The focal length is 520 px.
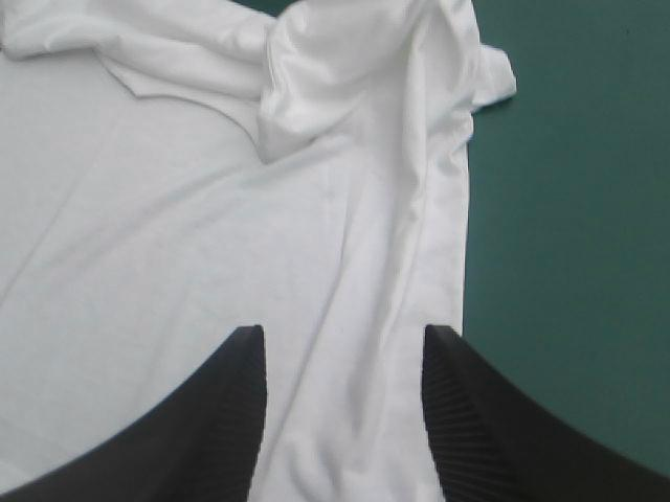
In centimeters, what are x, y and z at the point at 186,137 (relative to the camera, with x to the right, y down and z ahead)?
(-12.5, -7.7, 44.3)

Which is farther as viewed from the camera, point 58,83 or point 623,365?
point 58,83

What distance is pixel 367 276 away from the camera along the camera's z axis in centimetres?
36.8

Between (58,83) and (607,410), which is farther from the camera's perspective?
(58,83)

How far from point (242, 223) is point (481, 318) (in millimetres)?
192

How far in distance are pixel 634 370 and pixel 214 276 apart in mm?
296

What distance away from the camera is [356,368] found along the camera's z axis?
343mm

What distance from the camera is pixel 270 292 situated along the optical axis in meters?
0.38

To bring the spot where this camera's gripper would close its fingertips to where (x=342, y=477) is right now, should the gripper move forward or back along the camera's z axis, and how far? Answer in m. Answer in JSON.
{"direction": "forward", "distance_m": 0.202}

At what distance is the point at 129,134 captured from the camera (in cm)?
45.1

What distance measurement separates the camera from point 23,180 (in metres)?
0.45

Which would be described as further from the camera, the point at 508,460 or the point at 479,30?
the point at 479,30

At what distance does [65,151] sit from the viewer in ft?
1.49

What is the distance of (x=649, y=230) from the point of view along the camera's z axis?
371mm

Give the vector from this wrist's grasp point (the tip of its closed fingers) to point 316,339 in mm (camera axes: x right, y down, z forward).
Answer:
(-13, 46, 238)

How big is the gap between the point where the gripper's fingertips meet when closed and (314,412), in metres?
0.24

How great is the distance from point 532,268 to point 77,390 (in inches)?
13.16

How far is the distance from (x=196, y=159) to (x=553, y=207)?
28.5 cm

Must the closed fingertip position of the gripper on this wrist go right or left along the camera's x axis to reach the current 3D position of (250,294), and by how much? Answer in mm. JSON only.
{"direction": "left", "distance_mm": 63}

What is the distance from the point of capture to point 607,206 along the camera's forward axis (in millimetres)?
382

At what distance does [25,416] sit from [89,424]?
4.9 centimetres

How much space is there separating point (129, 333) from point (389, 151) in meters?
0.24

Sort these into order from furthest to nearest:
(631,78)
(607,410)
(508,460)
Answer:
1. (631,78)
2. (607,410)
3. (508,460)

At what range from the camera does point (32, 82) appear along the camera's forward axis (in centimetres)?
48.6

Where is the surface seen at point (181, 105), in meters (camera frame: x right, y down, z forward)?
(-0.134, -0.107, 0.456)

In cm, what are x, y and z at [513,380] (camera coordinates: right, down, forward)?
(11.8, 10.1, 34.3)

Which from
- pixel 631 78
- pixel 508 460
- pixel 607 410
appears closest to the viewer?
pixel 508 460
